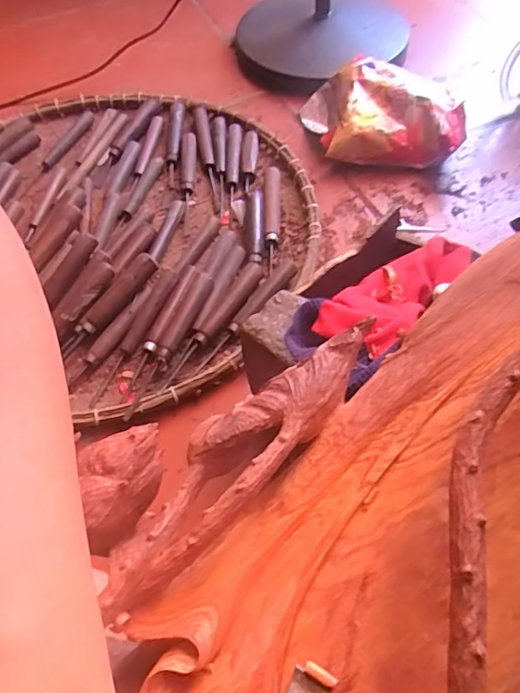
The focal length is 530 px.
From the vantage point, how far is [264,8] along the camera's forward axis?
2.765 ft

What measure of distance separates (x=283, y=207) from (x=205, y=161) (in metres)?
0.131

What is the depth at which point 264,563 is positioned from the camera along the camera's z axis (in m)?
0.221

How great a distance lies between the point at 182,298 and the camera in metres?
0.566

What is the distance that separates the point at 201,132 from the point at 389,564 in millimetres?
660

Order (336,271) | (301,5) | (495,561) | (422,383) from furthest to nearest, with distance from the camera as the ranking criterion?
(301,5) → (336,271) → (422,383) → (495,561)

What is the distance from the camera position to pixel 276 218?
25.21 inches

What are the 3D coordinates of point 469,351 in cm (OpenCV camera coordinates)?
(9.0, 0.2, 22.7)

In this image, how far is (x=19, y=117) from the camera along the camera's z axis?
0.765 m

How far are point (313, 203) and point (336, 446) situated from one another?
450mm

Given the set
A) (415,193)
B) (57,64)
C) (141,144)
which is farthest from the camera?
(57,64)

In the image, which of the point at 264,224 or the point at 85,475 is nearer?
the point at 85,475

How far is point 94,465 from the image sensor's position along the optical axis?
0.770ft

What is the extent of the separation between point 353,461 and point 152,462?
92 mm

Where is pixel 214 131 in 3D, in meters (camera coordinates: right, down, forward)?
(-0.062, -0.295, 0.729)

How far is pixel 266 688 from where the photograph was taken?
0.193 m

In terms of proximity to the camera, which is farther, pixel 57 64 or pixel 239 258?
pixel 57 64

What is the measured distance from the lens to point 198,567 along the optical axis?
0.763 feet

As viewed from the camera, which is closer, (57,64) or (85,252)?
(85,252)

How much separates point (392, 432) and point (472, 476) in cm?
5.2

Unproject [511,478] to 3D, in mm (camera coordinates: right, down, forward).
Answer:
(97, 50, 203)

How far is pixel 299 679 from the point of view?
0.195 metres

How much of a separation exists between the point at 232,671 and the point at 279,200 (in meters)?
0.557
